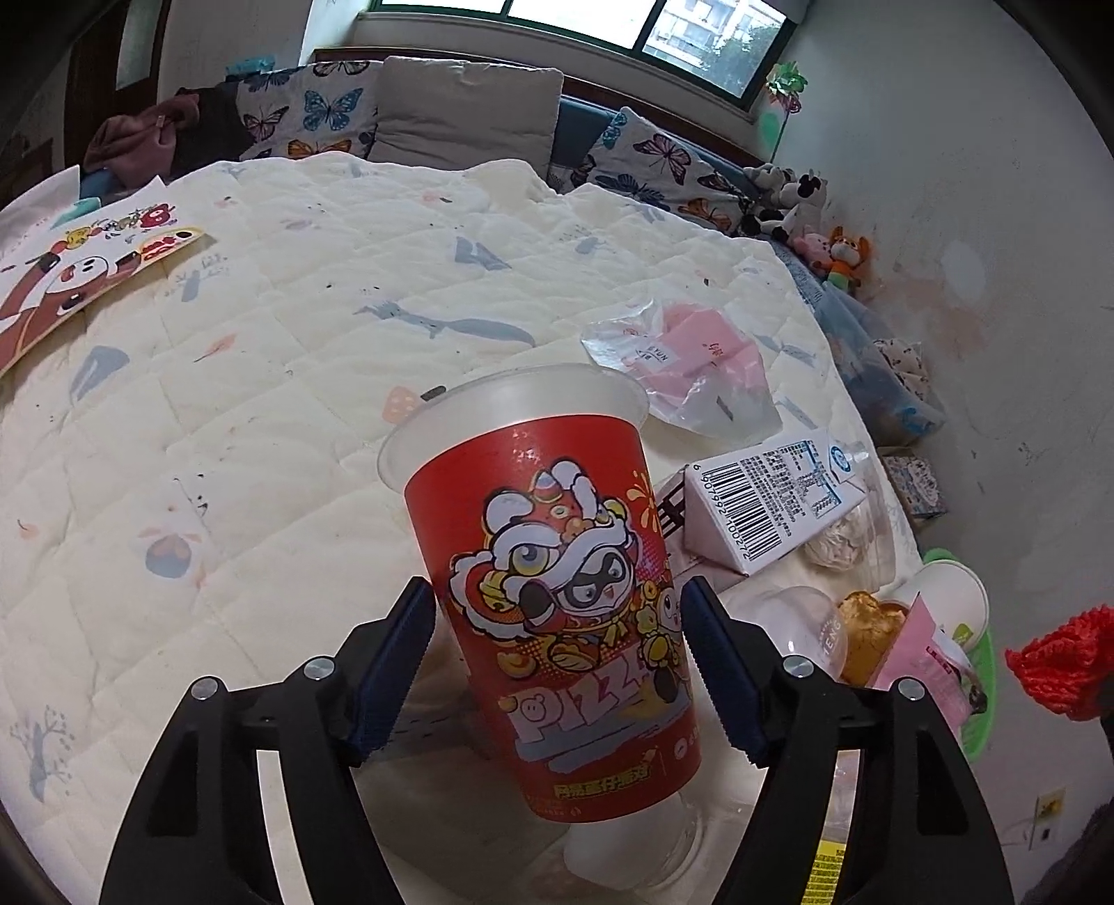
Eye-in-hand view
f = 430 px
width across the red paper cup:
5.8 cm.
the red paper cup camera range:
9.7 cm.
